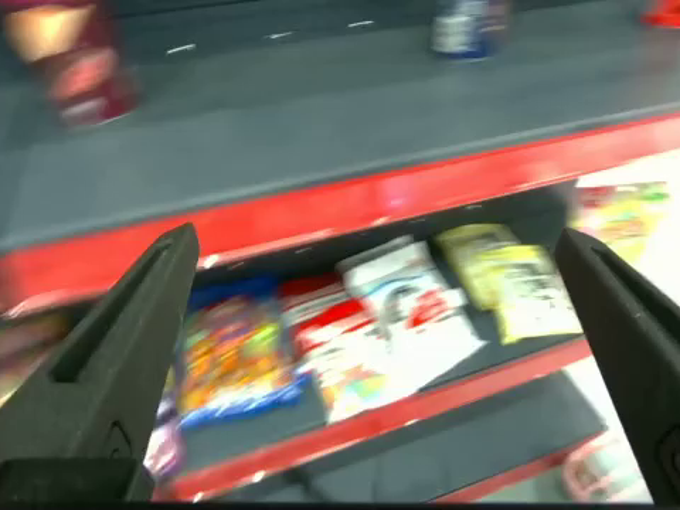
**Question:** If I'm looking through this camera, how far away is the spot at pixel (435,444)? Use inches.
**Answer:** 37 inches

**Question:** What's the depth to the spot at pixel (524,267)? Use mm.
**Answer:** 792 millimetres

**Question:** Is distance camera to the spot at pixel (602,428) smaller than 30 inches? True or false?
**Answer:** False

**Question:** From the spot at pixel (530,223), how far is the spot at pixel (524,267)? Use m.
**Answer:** 0.14 metres

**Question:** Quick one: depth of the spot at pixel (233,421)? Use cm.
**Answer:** 63 centimetres

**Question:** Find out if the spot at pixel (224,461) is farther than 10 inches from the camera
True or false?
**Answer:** True

